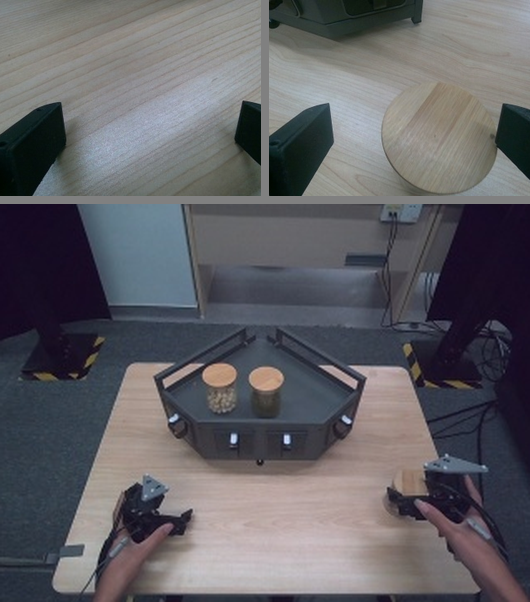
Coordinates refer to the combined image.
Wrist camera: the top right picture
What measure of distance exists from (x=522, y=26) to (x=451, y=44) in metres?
0.108

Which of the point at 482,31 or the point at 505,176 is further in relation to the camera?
the point at 482,31

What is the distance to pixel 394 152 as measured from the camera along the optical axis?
0.091m

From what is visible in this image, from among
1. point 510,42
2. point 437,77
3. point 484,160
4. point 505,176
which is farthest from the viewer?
point 510,42

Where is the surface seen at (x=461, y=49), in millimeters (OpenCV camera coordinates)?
(81, -63, 231)

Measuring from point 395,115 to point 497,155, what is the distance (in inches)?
4.70

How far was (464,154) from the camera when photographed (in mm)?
91

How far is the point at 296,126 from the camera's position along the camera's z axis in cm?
6.8

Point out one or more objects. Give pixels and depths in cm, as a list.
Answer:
- round wooden lid [438, 136]: 9.5 cm

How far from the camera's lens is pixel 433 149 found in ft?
0.302

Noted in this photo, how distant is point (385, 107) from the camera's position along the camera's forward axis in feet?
0.633

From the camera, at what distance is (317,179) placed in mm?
158

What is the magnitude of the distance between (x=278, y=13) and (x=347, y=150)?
0.656 feet

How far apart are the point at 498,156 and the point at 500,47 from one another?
143mm

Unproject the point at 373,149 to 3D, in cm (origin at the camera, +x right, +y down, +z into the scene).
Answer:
(-2.5, 4.9, 17.1)

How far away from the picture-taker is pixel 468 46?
233mm

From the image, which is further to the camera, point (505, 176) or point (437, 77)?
point (437, 77)

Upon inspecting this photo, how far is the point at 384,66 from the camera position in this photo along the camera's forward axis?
0.727ft
